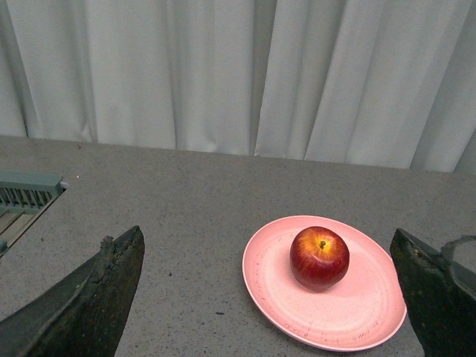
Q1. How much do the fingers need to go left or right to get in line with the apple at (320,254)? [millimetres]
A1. 96 mm to the right

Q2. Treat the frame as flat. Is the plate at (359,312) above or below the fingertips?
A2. below

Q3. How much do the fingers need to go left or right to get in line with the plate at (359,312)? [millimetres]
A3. 151 mm to the right

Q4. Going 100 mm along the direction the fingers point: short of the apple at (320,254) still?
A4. yes

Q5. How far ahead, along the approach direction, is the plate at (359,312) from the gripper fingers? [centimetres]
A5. 17.1 cm

